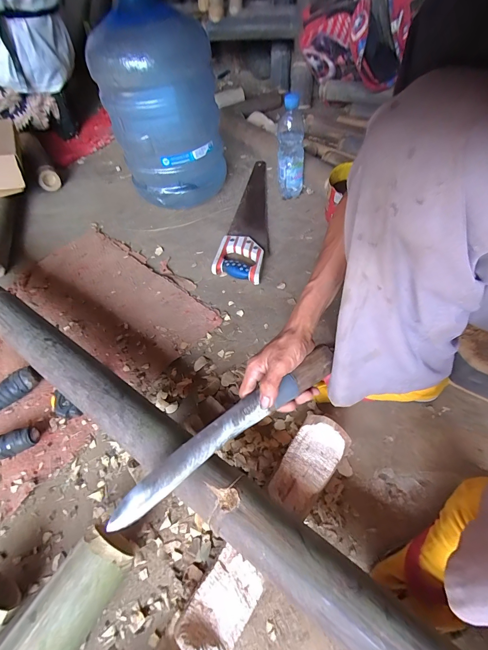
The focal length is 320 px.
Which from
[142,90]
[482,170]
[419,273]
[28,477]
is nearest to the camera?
[482,170]

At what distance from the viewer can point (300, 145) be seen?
2.479 feet

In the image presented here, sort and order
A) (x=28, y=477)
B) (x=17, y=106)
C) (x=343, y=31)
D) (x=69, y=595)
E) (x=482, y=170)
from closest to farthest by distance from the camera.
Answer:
(x=482, y=170), (x=69, y=595), (x=28, y=477), (x=343, y=31), (x=17, y=106)

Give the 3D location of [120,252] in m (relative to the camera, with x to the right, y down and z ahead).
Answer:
(-0.301, -0.176, 0.780)

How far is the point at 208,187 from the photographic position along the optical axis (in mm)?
833

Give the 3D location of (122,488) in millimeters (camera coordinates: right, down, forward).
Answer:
(-186, 250, 489)

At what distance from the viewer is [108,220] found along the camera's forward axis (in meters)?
0.860

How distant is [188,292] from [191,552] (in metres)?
0.466

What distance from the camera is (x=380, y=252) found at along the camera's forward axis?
0.232m

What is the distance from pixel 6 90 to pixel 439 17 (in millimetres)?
1345

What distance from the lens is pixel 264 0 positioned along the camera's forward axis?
104.0cm

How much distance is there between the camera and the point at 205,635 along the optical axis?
1.165 ft

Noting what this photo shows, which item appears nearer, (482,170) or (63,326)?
(482,170)

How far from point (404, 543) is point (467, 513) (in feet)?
0.317

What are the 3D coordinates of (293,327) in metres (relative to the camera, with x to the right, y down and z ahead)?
(0.062, 0.003, 0.401)

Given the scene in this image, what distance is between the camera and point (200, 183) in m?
0.808

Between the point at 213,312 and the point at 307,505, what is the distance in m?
0.387

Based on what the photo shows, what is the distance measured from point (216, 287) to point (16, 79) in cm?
102.9

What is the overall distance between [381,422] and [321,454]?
133 mm

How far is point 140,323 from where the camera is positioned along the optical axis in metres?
0.652

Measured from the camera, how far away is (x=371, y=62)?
0.832 m

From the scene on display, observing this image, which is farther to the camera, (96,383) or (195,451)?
(96,383)

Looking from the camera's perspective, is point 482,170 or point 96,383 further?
point 96,383
